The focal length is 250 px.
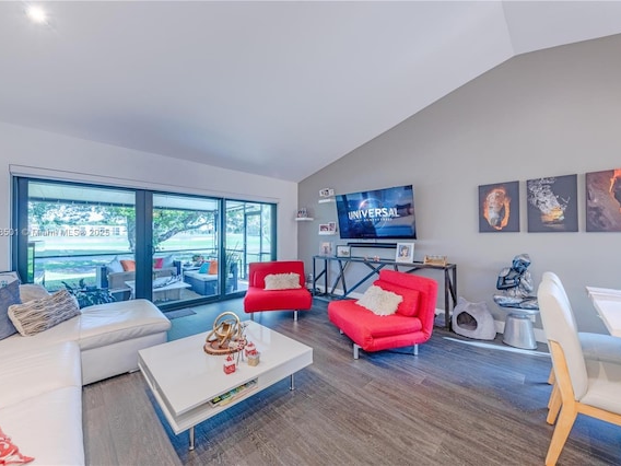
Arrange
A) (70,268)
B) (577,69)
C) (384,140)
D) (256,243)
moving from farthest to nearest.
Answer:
(256,243) > (384,140) > (70,268) > (577,69)

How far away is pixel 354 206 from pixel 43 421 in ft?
13.0

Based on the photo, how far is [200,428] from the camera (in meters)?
1.68

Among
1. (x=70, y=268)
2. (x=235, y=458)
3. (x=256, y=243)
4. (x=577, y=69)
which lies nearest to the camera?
(x=235, y=458)

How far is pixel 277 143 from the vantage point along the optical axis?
392 cm

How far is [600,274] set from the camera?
7.98 feet

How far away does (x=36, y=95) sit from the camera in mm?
2455

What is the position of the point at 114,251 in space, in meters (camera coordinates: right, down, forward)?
(-2.66, 0.24, 3.56)

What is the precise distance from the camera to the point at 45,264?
3126mm

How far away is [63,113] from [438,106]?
444 centimetres

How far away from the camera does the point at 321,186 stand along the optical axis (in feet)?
16.7

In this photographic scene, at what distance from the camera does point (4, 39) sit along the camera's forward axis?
1948mm

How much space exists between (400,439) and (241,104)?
3.38 meters

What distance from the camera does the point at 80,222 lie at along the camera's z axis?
3328 mm

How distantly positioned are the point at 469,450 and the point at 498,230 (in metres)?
2.45

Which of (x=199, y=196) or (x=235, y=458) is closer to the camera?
(x=235, y=458)

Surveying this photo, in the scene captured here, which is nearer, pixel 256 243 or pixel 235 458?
pixel 235 458

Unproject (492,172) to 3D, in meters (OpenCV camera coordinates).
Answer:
(2.28, -0.76, 3.08)

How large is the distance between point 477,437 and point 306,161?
4.22m

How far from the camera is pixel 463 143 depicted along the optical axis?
330cm

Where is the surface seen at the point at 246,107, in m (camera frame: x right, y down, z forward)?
(-0.74, -1.48, 3.03)

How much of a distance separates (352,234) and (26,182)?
4.25 m

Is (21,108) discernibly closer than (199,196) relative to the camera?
Yes
